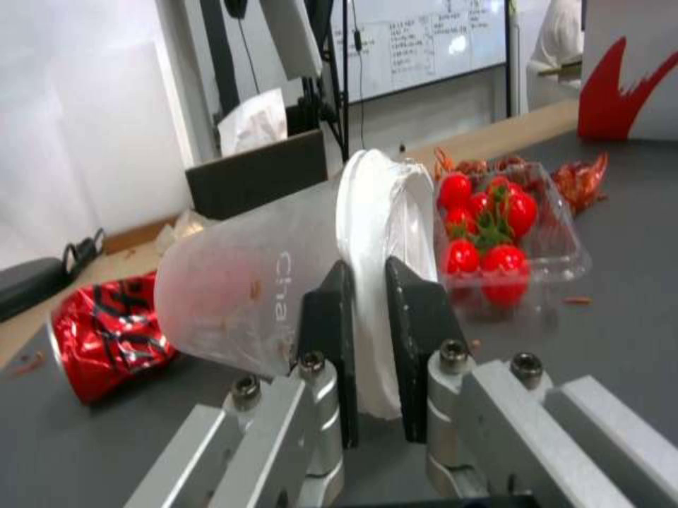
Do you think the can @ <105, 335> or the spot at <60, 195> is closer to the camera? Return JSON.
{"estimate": "can @ <105, 335>"}

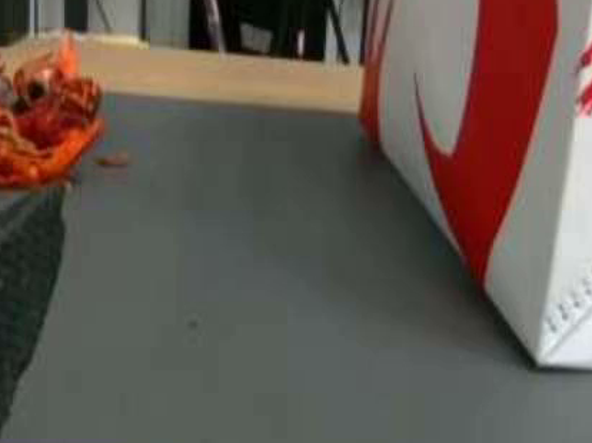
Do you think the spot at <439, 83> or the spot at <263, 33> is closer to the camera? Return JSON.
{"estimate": "spot at <439, 83>"}

